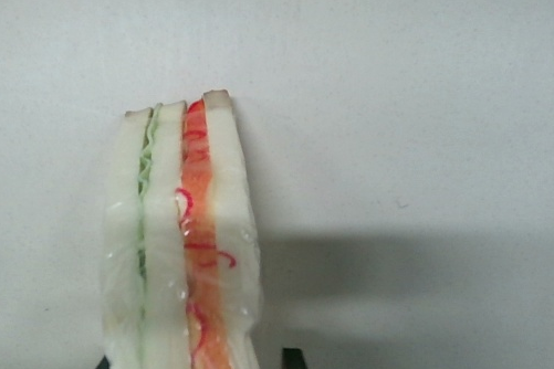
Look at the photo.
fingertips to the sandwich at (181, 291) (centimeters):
5.1
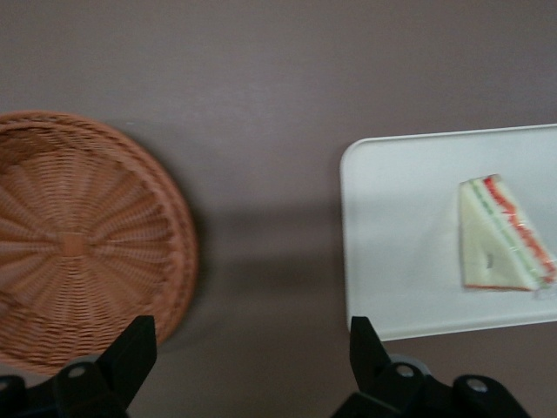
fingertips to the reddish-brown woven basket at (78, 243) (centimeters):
32.3
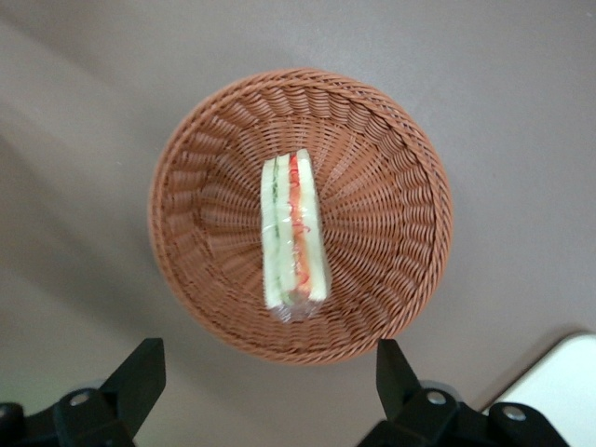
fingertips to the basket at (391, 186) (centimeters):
25.2
